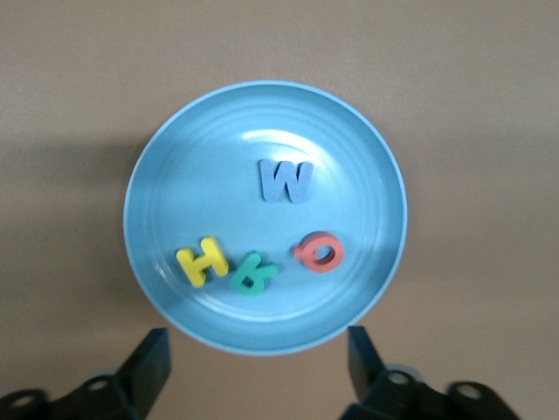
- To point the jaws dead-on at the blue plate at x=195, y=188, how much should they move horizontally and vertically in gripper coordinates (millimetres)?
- left 50 millimetres and up 67 millimetres
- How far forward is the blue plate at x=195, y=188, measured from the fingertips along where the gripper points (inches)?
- 3 inches
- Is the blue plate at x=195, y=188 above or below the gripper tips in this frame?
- above
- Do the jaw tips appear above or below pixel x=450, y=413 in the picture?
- above
